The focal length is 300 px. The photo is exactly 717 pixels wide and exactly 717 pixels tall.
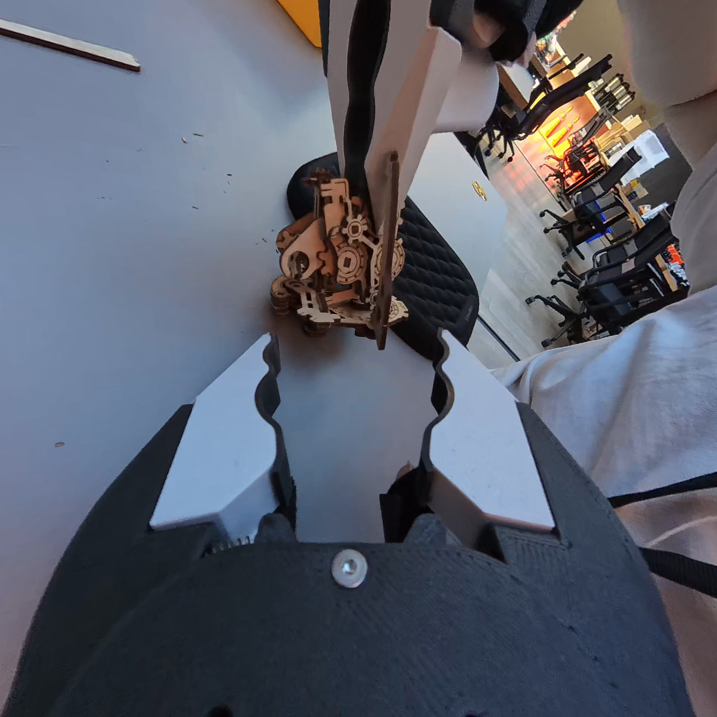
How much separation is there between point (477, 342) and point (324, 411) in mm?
1744

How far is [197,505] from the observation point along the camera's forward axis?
2.51 inches

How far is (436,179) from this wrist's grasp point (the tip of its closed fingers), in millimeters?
320

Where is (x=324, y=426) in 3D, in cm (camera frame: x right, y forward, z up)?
(-1.8, 15.9, -3.6)

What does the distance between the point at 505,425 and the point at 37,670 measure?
0.10 m

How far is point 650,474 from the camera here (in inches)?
6.62

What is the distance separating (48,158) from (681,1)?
0.36 m

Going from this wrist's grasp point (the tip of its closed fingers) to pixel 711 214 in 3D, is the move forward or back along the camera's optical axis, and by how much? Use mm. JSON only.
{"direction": "forward", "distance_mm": 83}

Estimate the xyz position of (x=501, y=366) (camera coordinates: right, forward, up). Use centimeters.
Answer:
(85.8, 180.2, -4.6)

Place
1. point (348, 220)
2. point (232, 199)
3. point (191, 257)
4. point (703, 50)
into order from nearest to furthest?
point (348, 220) → point (191, 257) → point (232, 199) → point (703, 50)

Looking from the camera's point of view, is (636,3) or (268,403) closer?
(268,403)

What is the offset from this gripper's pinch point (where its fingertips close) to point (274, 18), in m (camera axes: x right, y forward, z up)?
(-0.080, 0.135, 0.311)

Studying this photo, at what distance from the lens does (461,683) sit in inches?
1.54

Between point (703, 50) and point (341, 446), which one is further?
point (703, 50)

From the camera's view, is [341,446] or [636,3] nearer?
[341,446]

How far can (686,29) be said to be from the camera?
197 mm

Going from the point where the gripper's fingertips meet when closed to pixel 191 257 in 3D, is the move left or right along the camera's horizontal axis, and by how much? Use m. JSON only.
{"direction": "left", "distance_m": 0.083}

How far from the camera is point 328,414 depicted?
163 mm

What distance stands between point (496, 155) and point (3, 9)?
4666 millimetres

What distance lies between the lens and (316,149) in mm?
247

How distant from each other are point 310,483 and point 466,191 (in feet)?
1.45

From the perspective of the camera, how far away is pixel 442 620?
44 millimetres

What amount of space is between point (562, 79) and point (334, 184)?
500.4 cm

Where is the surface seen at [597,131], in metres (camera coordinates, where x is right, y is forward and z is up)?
(3.561, 4.478, 3.377)

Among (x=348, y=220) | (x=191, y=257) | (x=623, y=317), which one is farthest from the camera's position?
(x=623, y=317)

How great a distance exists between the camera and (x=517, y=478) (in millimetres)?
68

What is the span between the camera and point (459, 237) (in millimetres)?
349
